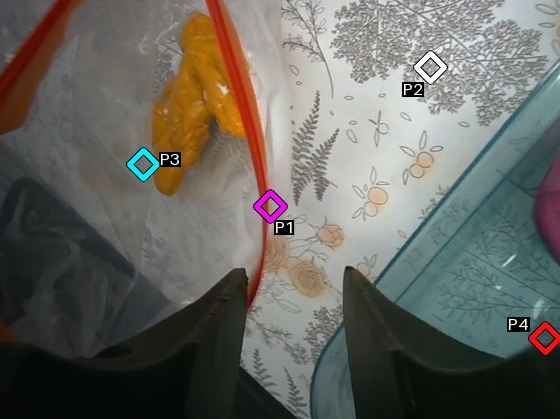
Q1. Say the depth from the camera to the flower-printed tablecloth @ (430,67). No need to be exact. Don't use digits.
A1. Nine inches

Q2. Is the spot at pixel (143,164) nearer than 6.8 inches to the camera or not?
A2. No

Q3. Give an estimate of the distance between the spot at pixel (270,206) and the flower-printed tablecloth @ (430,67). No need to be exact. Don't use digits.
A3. Six inches

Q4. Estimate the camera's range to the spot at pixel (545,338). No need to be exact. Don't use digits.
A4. Eight inches

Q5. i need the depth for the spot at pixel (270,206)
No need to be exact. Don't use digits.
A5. Twelve inches

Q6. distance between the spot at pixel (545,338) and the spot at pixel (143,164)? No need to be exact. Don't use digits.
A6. Thirteen inches

